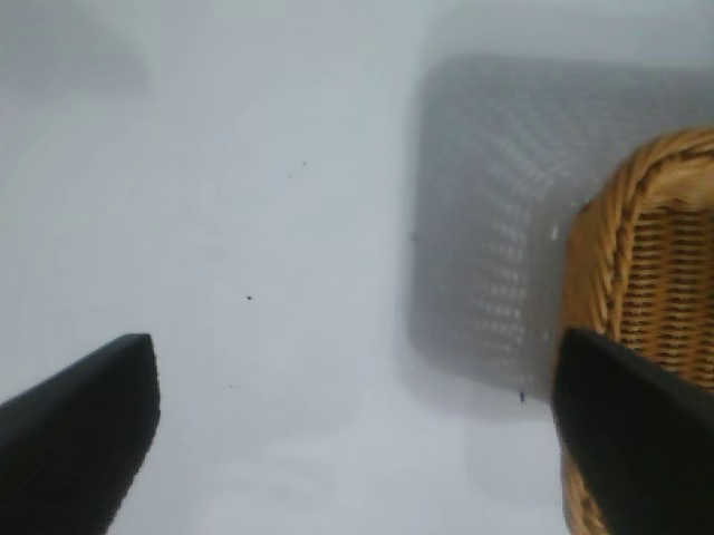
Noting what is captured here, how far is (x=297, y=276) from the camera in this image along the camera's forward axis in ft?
1.035

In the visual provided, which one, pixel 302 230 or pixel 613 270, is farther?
pixel 302 230

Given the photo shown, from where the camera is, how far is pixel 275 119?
0.975ft

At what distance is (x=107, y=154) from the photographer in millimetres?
295

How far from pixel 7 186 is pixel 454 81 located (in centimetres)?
23.5

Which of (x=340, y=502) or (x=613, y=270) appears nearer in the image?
(x=613, y=270)

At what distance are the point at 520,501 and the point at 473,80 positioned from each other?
0.250m

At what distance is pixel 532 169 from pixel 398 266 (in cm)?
8.9

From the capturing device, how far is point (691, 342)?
0.315 m

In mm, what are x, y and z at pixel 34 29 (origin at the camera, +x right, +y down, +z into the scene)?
(-159, -108, 281)

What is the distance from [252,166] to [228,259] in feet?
0.170

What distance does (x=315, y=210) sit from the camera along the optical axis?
308mm

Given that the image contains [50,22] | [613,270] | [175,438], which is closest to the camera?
[613,270]

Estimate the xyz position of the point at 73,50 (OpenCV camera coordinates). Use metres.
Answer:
(-0.142, -0.099, 0.284)

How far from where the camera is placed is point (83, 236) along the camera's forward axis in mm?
304

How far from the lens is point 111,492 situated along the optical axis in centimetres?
10.4

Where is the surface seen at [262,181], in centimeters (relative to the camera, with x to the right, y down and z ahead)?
(-5.3, -3.8, 30.3)

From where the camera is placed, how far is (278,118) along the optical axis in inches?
11.70

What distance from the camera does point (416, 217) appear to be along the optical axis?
313 mm

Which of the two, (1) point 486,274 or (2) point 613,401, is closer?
(2) point 613,401

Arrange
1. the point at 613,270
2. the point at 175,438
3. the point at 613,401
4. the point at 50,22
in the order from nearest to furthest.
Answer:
1. the point at 613,401
2. the point at 613,270
3. the point at 50,22
4. the point at 175,438

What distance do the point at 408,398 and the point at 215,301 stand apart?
0.404 ft

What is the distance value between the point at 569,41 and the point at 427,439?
233 mm
